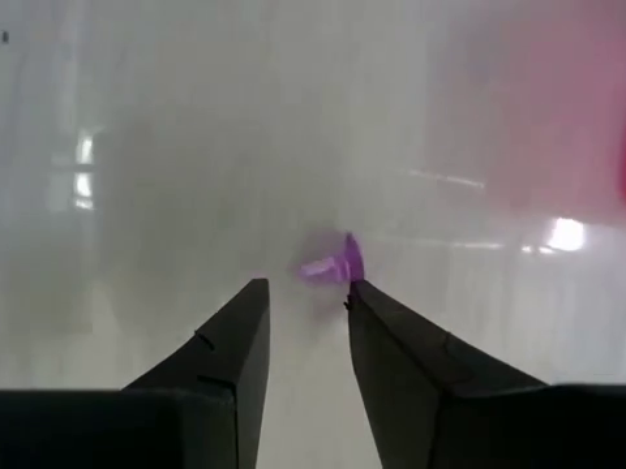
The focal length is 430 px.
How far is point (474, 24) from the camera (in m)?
0.15
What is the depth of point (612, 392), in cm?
3.6
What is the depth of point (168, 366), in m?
0.06
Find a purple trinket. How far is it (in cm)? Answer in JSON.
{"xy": [335, 265], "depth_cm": 14.6}
